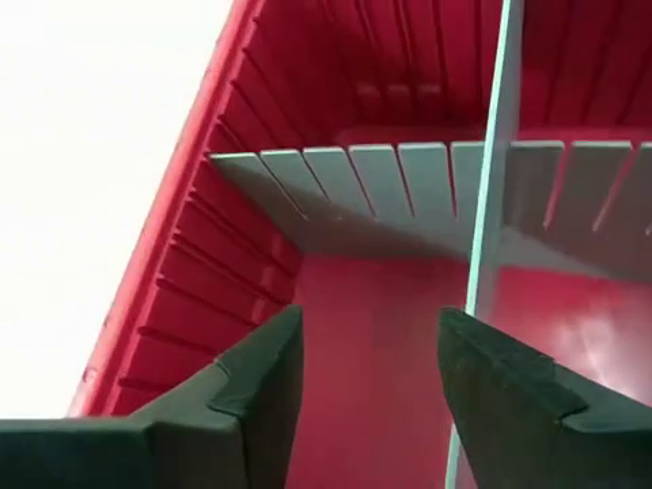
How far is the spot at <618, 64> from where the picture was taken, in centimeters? approx. 33.8 cm
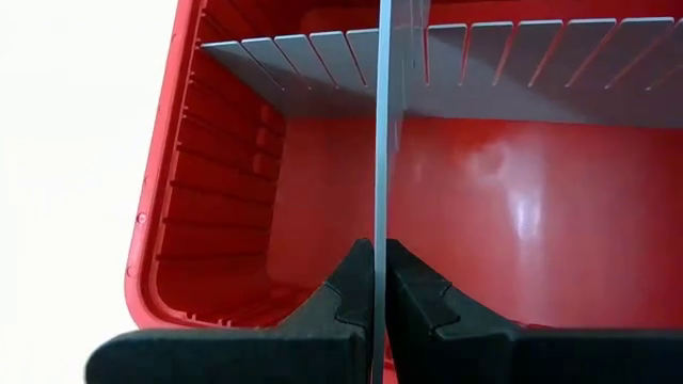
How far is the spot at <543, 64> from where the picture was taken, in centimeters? approx. 29.1 cm
